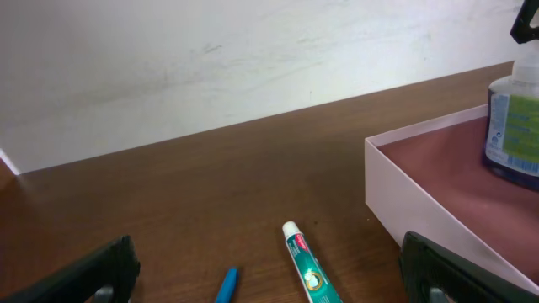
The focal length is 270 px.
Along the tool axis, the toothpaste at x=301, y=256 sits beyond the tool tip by five inches.
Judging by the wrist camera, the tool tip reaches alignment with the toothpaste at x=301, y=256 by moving down.
